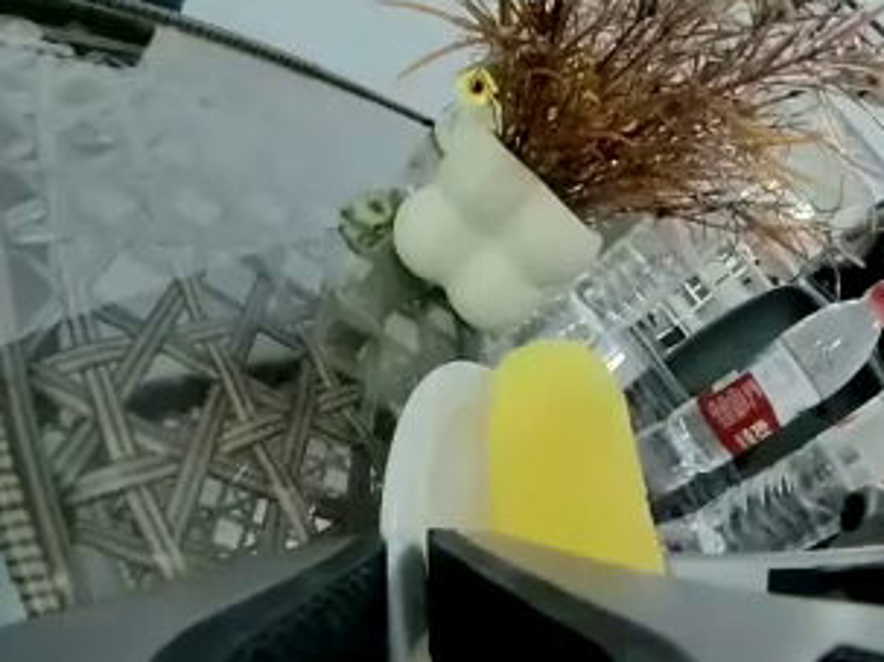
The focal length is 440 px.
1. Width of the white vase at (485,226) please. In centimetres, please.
8.5
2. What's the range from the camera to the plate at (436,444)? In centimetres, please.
12.6
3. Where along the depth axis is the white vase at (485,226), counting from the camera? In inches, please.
8.0
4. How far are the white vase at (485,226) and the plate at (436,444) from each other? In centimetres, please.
11.6
